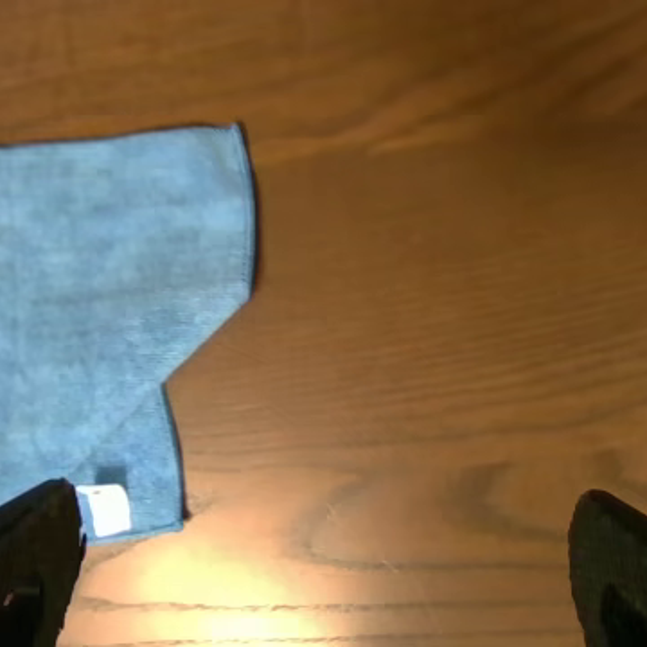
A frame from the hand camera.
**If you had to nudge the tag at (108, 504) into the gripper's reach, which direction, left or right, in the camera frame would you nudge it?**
Right.

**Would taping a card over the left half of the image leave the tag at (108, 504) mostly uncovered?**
No.

